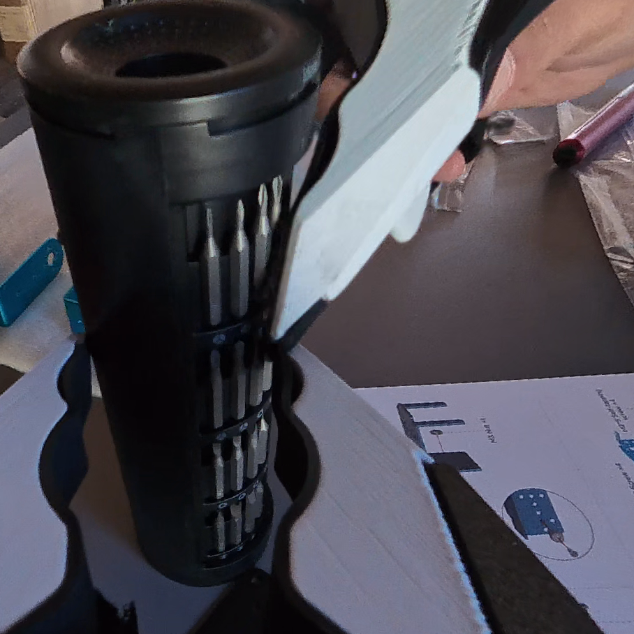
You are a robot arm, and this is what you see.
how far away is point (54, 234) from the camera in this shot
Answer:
It's 36.1 centimeters away.
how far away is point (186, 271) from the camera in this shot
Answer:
It's 10.9 centimeters away.
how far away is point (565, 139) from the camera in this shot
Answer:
It's 47.4 centimeters away.
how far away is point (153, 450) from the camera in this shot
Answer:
It's 14.2 centimeters away.
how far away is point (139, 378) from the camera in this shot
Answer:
It's 12.6 centimeters away.
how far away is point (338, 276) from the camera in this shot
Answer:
It's 12.6 centimeters away.
